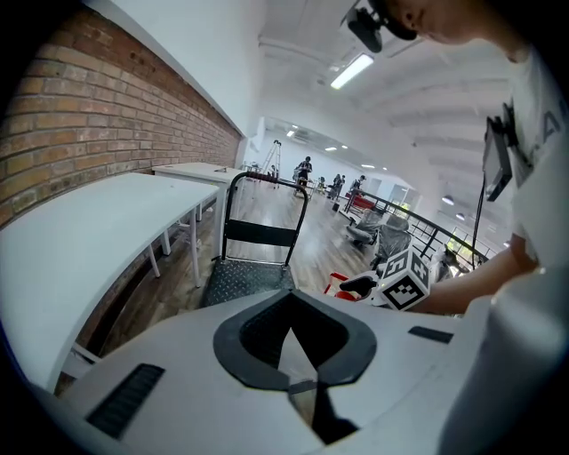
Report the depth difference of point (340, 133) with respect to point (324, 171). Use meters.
-2.50 m
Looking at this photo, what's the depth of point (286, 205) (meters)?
3.43 m
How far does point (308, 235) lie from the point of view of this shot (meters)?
2.21 m
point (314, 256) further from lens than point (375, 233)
no
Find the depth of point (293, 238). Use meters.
0.95 m
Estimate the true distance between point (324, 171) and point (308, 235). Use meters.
4.52 m
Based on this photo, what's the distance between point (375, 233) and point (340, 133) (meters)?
2.87 m
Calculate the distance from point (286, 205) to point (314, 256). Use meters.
2.01 m
